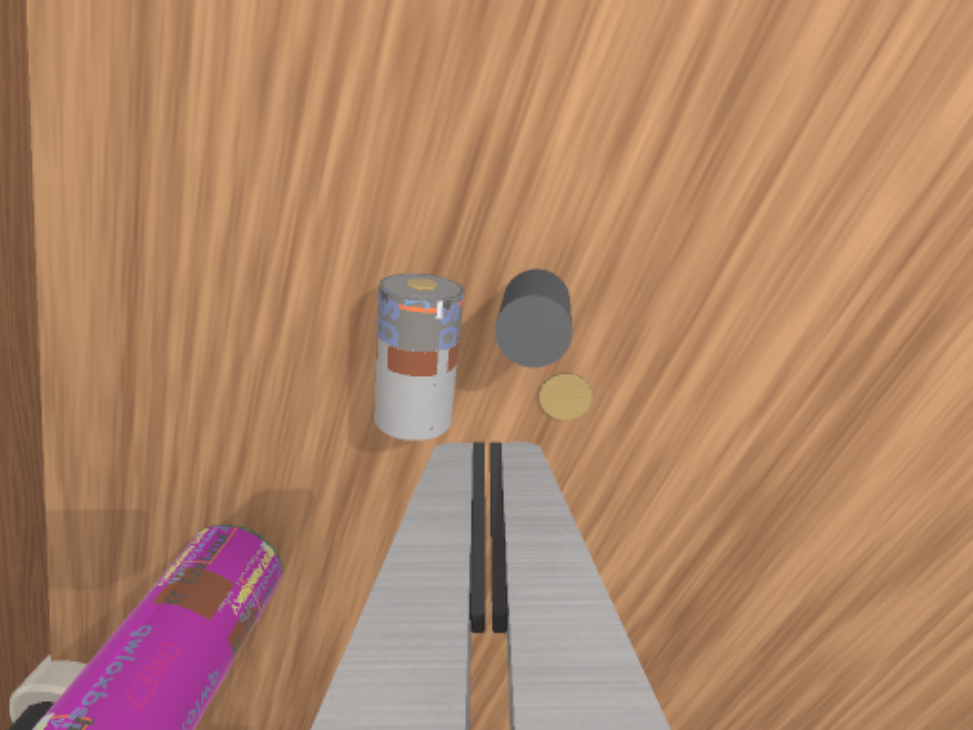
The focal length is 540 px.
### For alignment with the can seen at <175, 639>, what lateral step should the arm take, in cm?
13 cm left, roughly.

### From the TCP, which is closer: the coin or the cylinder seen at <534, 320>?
The cylinder, it's closer.

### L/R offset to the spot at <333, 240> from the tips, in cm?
6 cm left, approximately.

